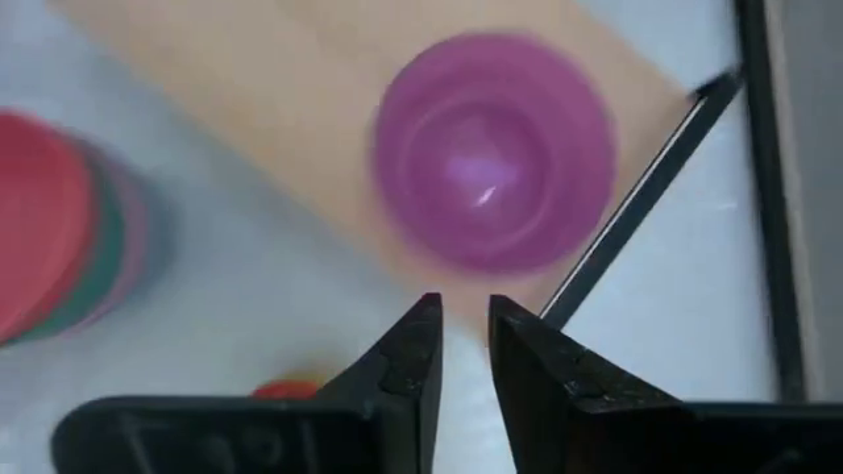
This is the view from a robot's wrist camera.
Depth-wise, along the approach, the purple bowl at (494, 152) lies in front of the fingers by one hundred sixty-three millimetres.
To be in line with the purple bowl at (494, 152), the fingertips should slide thirty-one millimetres right.
